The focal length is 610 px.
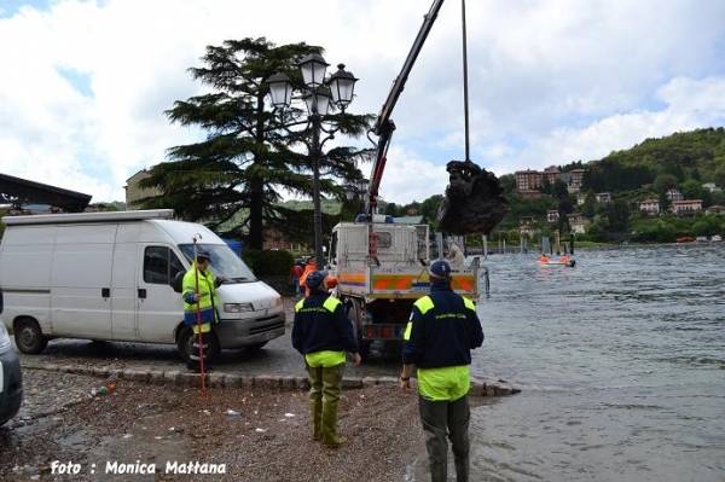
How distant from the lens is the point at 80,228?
10906 mm

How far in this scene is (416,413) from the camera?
733 cm

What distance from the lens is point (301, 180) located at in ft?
81.5

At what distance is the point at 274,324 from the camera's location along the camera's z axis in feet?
34.8

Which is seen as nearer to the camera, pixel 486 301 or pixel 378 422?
pixel 378 422

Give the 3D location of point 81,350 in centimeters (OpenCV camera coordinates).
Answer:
(-544, 213, 1178)

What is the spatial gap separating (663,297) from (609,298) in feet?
8.15

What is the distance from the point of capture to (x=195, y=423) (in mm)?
6828

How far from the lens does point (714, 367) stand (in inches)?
455

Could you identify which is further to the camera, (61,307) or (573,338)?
(573,338)

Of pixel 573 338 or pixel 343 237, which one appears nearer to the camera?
pixel 343 237

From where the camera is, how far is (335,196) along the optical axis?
26422mm

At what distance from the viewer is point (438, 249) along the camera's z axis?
42.4 ft

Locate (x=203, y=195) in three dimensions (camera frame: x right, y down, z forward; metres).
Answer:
(-6.84, -1.98, 26.19)

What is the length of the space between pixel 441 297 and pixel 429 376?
0.61 m

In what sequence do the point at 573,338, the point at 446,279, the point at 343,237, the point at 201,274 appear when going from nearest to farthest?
the point at 446,279 → the point at 201,274 → the point at 343,237 → the point at 573,338

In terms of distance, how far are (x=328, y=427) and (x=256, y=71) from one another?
22.9m

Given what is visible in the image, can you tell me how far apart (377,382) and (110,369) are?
4187 mm

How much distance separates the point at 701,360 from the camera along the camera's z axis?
1239cm

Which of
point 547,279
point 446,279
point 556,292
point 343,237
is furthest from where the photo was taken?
point 547,279

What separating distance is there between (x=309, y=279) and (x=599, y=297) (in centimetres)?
2723

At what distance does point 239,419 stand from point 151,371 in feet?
8.55

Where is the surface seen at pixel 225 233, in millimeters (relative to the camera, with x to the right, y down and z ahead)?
(-6165, -326, 27344)
